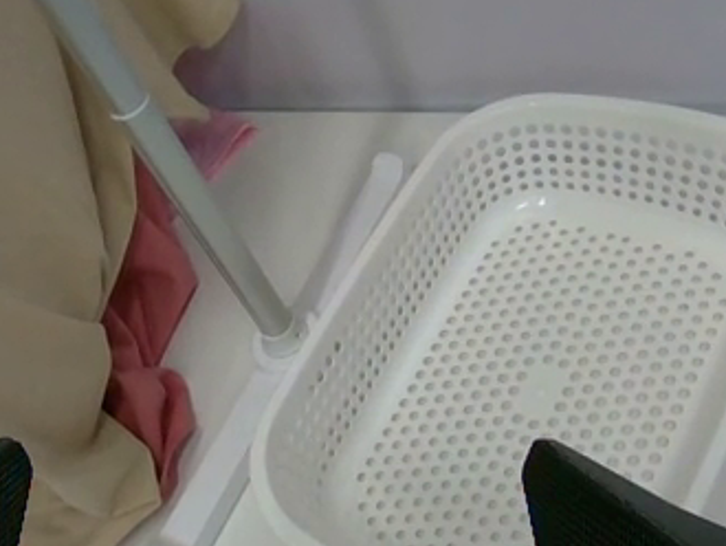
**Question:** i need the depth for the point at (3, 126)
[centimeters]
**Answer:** Depth: 50.3 centimeters.

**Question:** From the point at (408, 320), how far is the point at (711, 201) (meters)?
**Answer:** Roughly 0.210 meters.

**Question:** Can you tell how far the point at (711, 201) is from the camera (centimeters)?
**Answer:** That's 58.1 centimeters.

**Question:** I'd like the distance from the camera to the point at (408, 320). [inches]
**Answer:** Maybe 23.6 inches.

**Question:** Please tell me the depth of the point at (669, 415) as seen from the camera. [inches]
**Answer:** Roughly 20.8 inches from the viewpoint.

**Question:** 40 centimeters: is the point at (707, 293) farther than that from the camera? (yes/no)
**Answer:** yes

